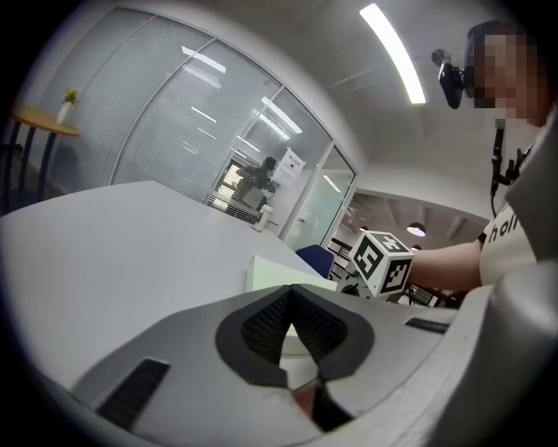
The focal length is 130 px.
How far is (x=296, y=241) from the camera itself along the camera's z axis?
7.035ft

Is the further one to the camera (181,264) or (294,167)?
(294,167)

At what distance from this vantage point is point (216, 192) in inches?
51.50

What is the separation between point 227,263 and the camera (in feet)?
1.135

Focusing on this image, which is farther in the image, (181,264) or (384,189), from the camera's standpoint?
(384,189)

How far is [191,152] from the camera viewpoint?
3.450 feet

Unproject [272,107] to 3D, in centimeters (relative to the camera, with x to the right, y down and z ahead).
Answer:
(-14.1, -133.3, 127.2)

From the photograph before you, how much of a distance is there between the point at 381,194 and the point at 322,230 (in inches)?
55.73

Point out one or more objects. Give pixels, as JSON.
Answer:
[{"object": "folder", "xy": [280, 271]}]

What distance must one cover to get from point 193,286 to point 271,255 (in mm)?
409

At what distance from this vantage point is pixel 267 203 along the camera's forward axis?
5.409 ft

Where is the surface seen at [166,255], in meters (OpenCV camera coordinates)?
(-0.252, 0.074, 0.221)

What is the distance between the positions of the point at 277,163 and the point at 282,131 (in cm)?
40.9

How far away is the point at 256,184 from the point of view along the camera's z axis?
4.931 feet

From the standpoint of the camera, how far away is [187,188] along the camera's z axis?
3.740ft

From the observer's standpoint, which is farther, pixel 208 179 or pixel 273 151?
pixel 273 151

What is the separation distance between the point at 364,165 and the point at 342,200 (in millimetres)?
1006

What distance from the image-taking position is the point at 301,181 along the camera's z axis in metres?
1.792
